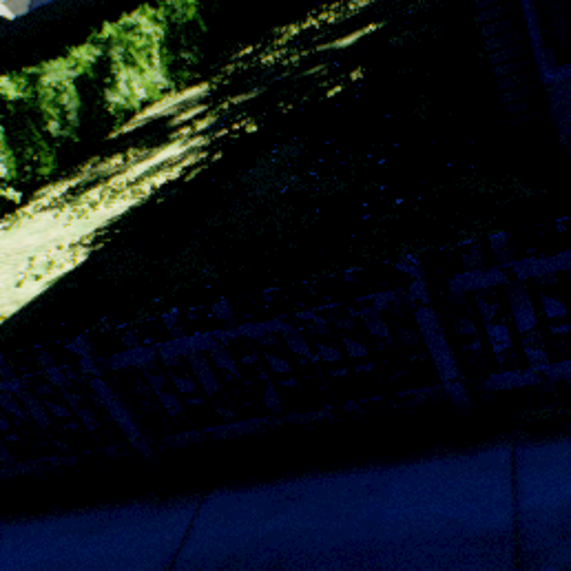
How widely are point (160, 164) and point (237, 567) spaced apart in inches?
466

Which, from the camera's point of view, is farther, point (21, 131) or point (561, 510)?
point (21, 131)

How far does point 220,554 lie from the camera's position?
460cm

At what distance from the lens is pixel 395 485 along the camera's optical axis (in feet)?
14.5

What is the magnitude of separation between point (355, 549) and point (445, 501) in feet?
1.96

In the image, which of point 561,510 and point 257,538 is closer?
point 561,510

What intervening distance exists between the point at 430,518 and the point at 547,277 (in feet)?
5.20

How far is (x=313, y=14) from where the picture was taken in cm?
2808

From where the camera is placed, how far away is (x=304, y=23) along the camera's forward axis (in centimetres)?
2664

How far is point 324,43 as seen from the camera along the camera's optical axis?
2062 cm

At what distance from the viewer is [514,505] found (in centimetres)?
387

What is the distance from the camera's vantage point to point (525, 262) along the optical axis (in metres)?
4.04

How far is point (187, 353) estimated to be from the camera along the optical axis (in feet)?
16.7

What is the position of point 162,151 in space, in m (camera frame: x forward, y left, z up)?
(16.34, 2.62, 2.99)

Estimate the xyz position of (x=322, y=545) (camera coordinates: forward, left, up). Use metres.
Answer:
(4.28, -0.24, -1.55)

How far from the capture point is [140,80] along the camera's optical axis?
72.8 ft

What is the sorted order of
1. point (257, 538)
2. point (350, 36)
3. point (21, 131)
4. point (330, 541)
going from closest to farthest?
1. point (330, 541)
2. point (257, 538)
3. point (21, 131)
4. point (350, 36)

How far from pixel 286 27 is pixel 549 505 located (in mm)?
25701

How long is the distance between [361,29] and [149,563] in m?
18.5

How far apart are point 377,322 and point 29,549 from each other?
310cm

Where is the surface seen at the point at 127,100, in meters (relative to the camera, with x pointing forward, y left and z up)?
(22.37, 4.63, 5.62)

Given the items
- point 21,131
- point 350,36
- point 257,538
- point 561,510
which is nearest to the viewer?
point 561,510
